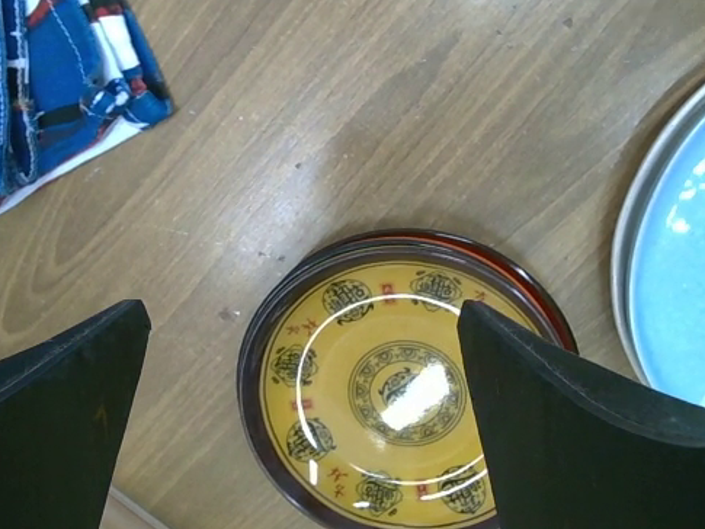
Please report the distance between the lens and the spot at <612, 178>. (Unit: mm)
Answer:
Approx. 259 mm
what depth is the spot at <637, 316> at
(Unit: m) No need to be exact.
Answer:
Approx. 0.25 m
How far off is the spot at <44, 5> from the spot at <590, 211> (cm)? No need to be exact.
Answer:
Approx. 27 cm
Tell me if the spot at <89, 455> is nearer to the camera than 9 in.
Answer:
Yes
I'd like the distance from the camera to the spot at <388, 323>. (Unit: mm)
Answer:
Approx. 266 mm
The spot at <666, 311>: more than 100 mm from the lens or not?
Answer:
Yes
